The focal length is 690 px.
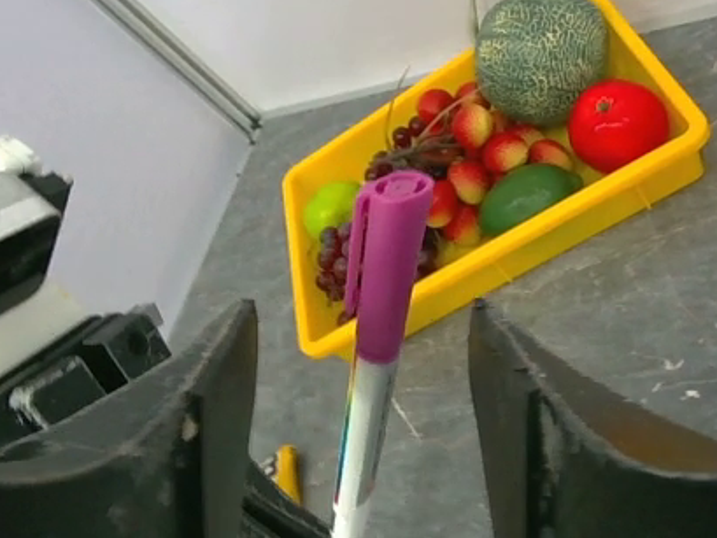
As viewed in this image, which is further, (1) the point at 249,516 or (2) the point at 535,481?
(1) the point at 249,516

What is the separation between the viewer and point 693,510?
5.1cm

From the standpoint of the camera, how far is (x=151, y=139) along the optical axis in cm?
91.8

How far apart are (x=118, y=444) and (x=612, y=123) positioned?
1.666 feet

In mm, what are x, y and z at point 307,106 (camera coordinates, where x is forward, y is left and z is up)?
(929, 69, 223)

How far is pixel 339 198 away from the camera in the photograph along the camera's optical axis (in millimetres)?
676

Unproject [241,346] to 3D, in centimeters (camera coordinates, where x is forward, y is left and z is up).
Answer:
(12.5, 2.1, -1.4)

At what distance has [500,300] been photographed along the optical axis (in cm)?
58.0

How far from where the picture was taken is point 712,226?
1.635 ft

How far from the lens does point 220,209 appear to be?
36.43 inches

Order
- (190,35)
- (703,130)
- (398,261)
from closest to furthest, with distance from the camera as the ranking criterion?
(398,261), (703,130), (190,35)

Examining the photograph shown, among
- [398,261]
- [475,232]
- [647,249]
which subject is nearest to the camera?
[398,261]

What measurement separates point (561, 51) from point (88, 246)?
0.604m

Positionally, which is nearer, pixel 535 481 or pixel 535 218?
pixel 535 481

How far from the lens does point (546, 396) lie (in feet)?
0.301

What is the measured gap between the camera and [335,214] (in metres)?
0.672

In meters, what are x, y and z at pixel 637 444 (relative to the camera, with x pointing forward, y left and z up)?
(0.074, -0.030, -0.019)

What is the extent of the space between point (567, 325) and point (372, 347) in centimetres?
41.1

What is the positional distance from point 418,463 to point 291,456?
0.400 ft

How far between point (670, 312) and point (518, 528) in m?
0.436

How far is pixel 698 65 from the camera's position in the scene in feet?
1.886

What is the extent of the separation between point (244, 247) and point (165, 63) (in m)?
0.297

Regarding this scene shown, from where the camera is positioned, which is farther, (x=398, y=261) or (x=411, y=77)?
(x=411, y=77)
